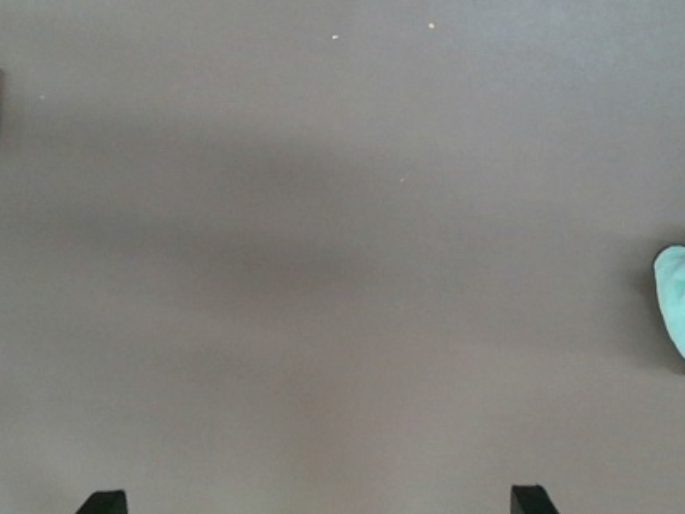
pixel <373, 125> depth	22.9 inches
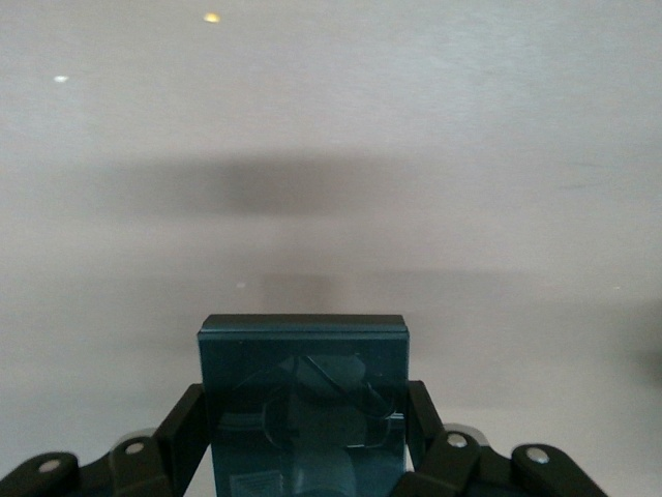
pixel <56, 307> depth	9.3 inches
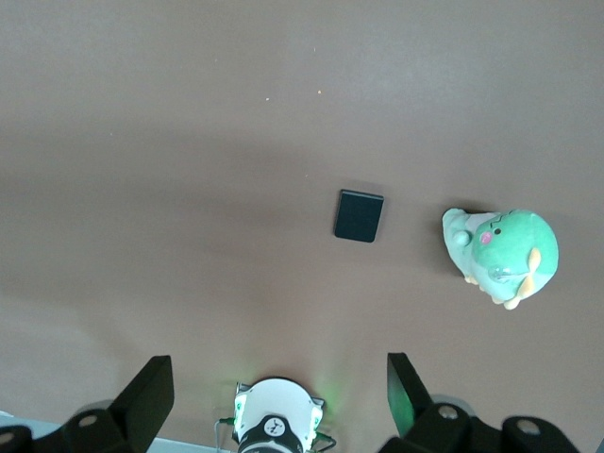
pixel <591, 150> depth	22.6 inches
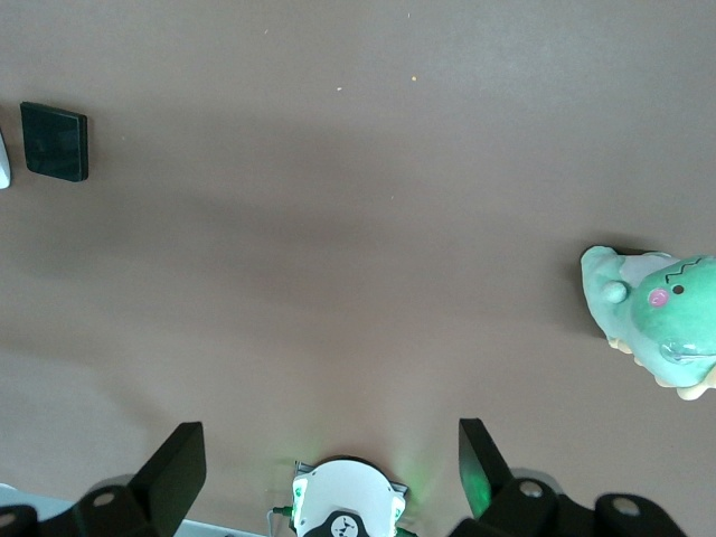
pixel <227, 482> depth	29.8 inches
